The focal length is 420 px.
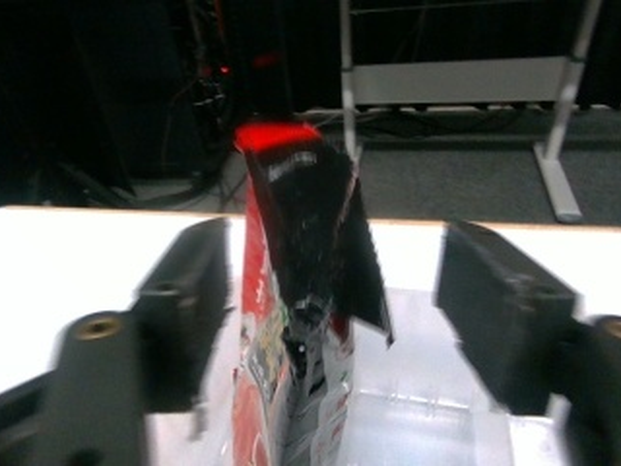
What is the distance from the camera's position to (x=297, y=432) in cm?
9.7

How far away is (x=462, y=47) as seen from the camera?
1785 mm

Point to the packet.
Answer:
(303,292)

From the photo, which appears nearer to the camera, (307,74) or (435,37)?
(435,37)

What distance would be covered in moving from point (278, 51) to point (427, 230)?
6.027ft

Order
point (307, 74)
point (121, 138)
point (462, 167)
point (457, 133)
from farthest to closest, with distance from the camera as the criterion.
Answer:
point (307, 74)
point (457, 133)
point (462, 167)
point (121, 138)

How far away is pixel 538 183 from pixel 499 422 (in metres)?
1.563

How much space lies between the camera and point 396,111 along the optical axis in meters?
2.202

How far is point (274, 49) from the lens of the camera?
203.2 cm

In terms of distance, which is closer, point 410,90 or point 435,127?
point 410,90

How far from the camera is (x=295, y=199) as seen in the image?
9.6 centimetres

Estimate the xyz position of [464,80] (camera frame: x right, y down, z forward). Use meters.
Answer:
(0.575, -0.570, 1.596)

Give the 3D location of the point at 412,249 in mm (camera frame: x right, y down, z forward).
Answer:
(96, 16, 404)

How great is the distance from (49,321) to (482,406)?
14.20 inches

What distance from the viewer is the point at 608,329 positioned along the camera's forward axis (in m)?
0.067

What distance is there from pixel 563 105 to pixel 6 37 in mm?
1842

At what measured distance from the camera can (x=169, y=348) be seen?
72 mm

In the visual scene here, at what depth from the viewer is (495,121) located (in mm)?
2035
